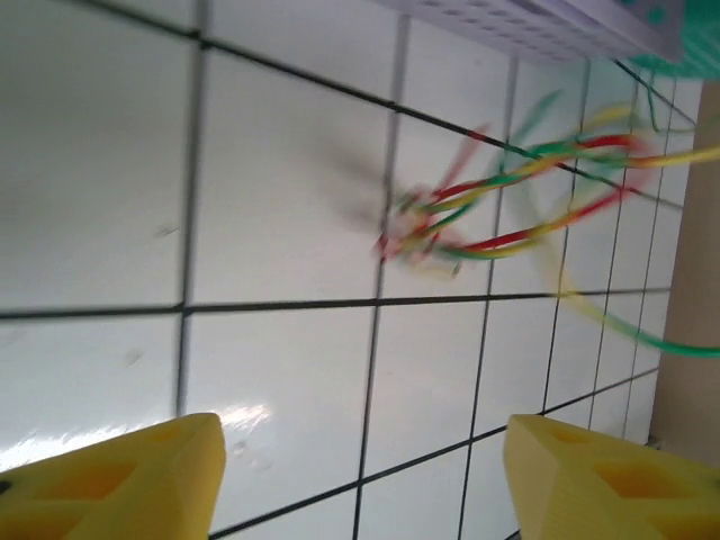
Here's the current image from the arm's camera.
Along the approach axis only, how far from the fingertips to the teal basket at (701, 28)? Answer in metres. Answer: 0.22
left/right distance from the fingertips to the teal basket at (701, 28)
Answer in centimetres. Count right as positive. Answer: 20
